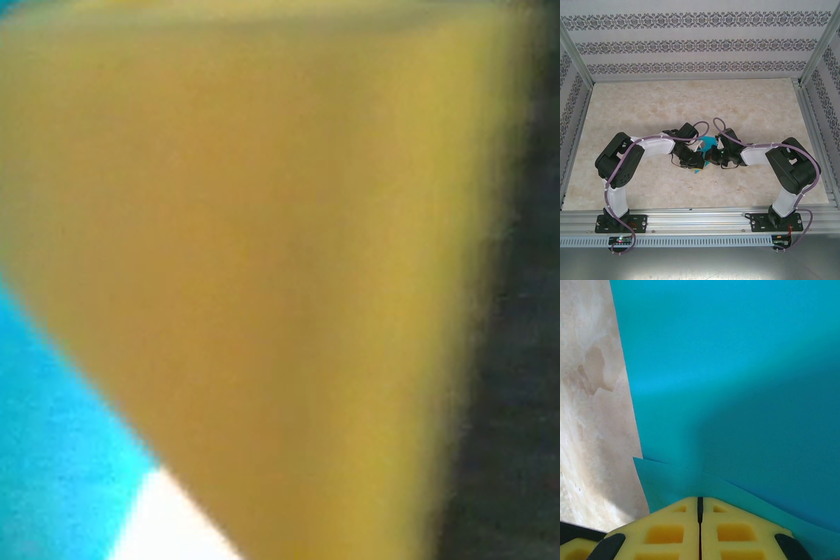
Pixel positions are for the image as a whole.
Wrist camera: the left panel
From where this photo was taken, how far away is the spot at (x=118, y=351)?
roughly 6.2 cm
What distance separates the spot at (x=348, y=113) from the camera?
roughly 4.3 cm
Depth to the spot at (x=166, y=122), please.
roughly 5.2 cm
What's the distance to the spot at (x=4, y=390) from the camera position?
roughly 8.2 cm
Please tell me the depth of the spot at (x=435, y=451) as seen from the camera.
roughly 4.9 cm
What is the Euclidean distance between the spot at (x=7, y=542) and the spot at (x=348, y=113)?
roughly 5.8 cm
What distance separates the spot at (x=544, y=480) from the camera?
roughly 4.9 cm
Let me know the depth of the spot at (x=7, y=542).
roughly 8.7 cm
